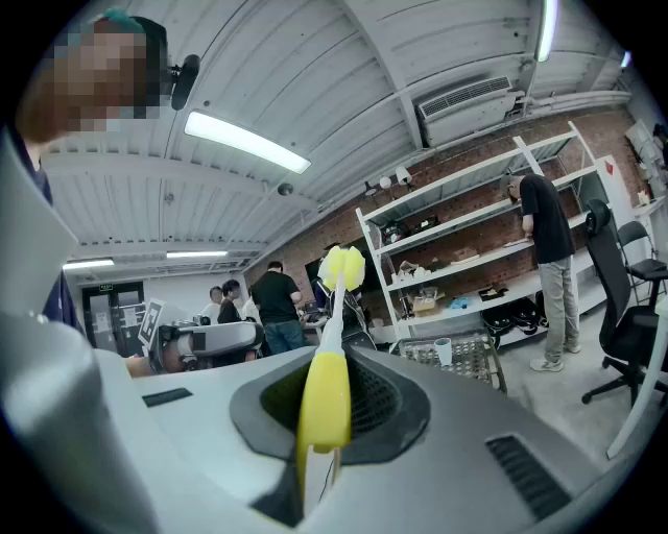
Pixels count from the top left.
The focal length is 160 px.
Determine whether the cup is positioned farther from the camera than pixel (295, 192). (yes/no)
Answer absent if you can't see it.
no
